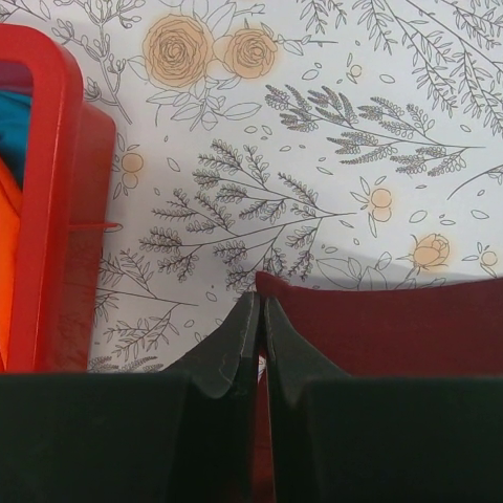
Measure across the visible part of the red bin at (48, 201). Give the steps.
Actual size ≈ 16.9 cm
Edge pixels: (7, 26), (86, 356)
Size in the image = √((86 - 7)² + (356 - 26)²) = 339 px
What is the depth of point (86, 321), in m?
0.232
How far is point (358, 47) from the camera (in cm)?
21.1
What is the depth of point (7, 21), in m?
0.233
